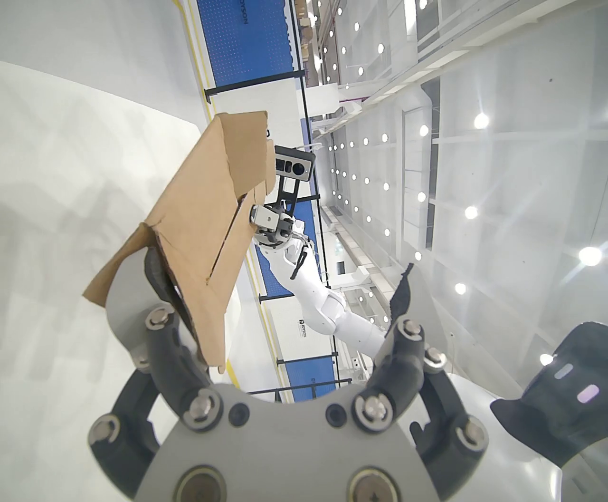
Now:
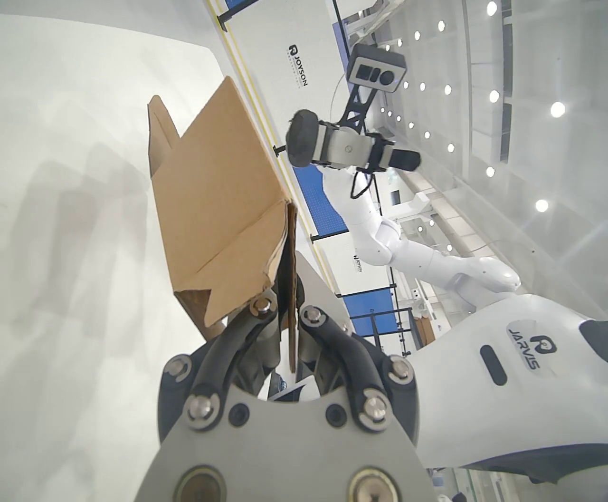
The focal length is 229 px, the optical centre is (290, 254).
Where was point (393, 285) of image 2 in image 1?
[335, 353]
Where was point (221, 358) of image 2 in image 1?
on the gripper
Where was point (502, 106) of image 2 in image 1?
[427, 205]
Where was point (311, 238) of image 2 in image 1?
[259, 298]
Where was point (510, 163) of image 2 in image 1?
[434, 251]
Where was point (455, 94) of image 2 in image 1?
[391, 190]
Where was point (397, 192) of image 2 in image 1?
[342, 263]
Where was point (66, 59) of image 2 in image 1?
[61, 116]
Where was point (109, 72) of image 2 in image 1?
[99, 134]
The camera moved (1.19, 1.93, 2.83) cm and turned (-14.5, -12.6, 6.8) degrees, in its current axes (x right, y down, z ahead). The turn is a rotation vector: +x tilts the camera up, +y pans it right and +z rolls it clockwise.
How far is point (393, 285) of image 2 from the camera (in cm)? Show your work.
In image 1: (335, 353)
Lens distortion: small
Corrected for the turn = (335, 353) rotated by (14.5, 12.6, -6.8) degrees = (394, 285)
Parallax in x = 394 - 393 = 1 px, too small to triangulate
Estimated depth ~ 366.4 cm
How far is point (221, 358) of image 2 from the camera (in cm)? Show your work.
In image 1: it moves with the camera, so can't triangulate
Estimated depth ~ 7.1 cm
